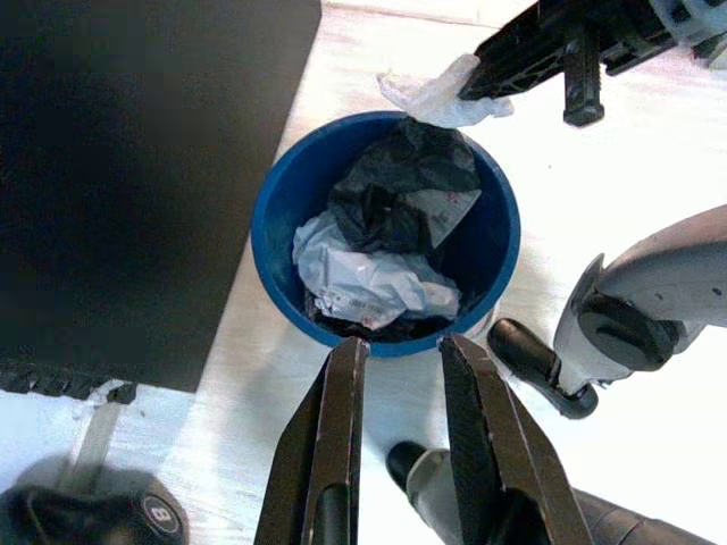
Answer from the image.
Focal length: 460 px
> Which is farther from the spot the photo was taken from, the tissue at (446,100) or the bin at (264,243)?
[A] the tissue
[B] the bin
[B]
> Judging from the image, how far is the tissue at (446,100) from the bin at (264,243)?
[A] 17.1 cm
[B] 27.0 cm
[B]
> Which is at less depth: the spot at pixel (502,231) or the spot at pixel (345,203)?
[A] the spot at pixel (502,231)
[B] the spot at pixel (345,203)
[A]
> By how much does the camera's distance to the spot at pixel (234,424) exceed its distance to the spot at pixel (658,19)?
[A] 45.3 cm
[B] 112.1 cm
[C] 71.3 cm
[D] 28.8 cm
[A]
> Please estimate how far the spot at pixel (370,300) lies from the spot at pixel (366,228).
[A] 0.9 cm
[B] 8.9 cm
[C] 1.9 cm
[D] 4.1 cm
[B]
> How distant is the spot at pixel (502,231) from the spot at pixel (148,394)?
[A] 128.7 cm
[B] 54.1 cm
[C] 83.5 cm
[B]
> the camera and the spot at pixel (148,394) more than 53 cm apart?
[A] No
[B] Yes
[B]
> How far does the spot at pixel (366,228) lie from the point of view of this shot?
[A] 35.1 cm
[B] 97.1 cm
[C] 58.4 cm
[C]
